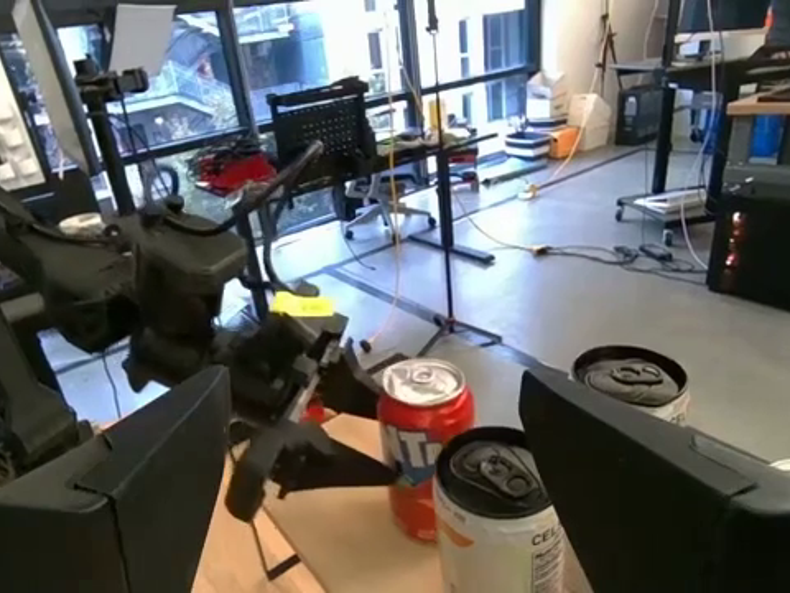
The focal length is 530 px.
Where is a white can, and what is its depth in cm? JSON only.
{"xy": [622, 371], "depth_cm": 27.9}
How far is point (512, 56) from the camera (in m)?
5.319
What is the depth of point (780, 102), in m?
2.325
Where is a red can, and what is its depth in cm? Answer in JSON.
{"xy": [425, 406], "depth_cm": 33.7}
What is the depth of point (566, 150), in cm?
530.1
